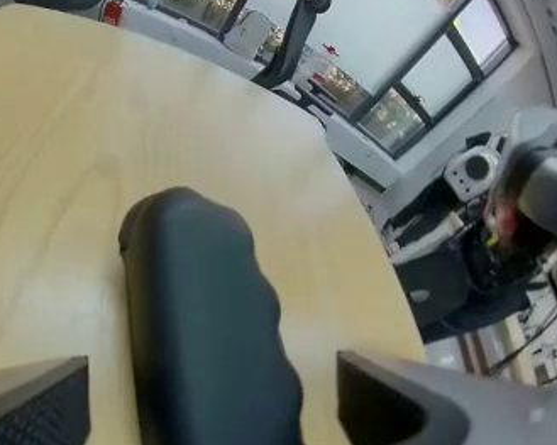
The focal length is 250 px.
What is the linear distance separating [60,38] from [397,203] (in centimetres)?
317.0

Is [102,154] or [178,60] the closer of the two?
[102,154]

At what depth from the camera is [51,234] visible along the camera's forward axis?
0.282ft

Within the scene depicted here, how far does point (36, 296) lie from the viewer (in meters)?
0.07

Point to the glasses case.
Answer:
[205, 374]

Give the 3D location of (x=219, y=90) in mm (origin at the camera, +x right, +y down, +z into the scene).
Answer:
(-76, -188, 331)

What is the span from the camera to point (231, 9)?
66.56 inches

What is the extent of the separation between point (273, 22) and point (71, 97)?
2268mm

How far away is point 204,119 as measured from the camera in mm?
246

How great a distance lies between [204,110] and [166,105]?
4.8 cm

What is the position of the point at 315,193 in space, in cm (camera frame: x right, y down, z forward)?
(4.3, -3.3, 29.7)

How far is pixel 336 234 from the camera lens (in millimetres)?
265

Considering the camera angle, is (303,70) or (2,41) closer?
(2,41)

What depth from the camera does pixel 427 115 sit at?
105.22 inches

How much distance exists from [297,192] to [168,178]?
143 mm

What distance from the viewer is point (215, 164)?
206 millimetres

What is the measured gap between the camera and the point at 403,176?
2.99m

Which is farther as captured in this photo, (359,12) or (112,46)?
(359,12)
